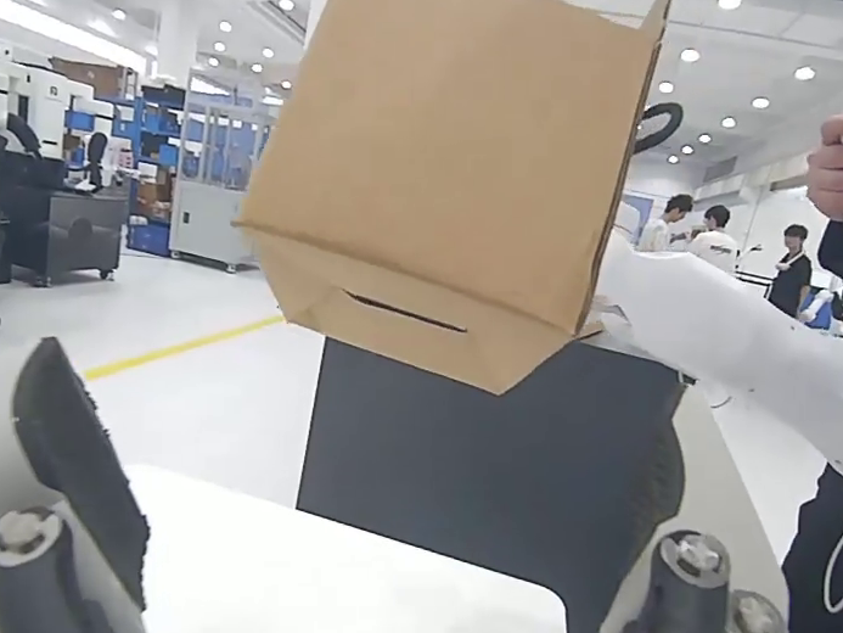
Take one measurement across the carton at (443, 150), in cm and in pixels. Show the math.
True span ≈ 7.2 cm
Endpoints: (283, 107), (617, 198)
Apparent span = sqrt((617 - 283)^2 + (198 - 107)^2) = 346 px
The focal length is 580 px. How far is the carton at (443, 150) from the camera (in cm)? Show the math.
Distance from the camera = focal length * true span / apparent span = 580 * 7.2 / 346 = 12.1 cm
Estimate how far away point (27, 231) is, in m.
4.13
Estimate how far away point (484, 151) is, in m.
0.12
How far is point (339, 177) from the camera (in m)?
0.12
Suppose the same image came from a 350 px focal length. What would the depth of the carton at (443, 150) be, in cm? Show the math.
Distance from the camera = focal length * true span / apparent span = 350 * 7.2 / 346 = 7.3 cm
